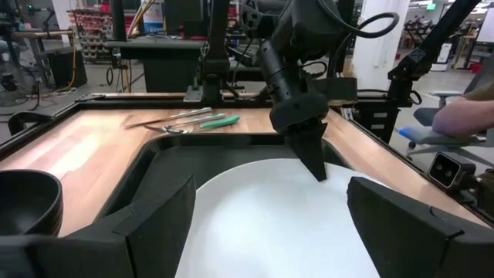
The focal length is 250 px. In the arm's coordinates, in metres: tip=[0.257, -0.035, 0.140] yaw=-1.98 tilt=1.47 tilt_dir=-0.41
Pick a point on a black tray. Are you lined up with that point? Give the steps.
Black tray: pixel (199, 154)
Where the gripper would land if lowered vertically: below the image
Offset right in the image ≈ -0.105 m
Offset up in the image ≈ 0.343 m
Image right, in the arm's axes = (cos(yaw), sin(yaw)) = (cos(-1.98), sin(-1.98)) = (-0.398, -0.917)
Image up, in the arm's axes = (-sin(yaw), cos(yaw)) = (0.917, -0.398)
Move = offset right · image right + offset up · image up = -0.105 · (-0.398, -0.917) + 0.343 · (0.917, -0.398) = (0.356, -0.040) m
New position = tip + move = (0.257, -0.035) + (0.356, -0.040) = (0.613, -0.075) m
Distance to move = √(0.356² + (-0.040)²) = 0.358 m
Lined up (within 0.02 m)? 0.358 ≥ 0.02, so no
